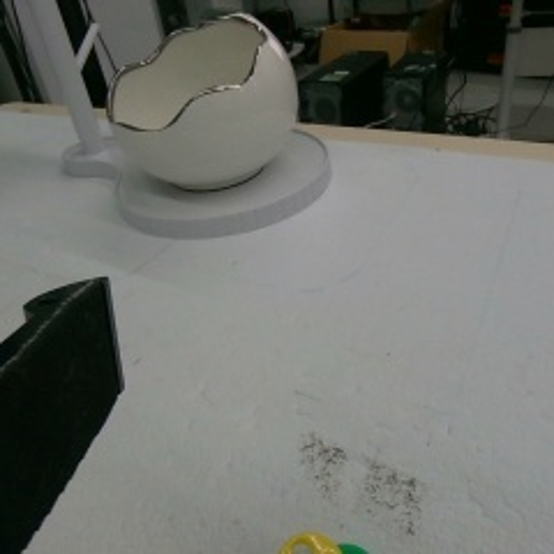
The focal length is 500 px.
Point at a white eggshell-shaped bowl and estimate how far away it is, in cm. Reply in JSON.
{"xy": [206, 100], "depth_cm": 29.6}
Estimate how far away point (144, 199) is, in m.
0.362
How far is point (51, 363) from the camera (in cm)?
7.0
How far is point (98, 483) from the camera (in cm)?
19.6
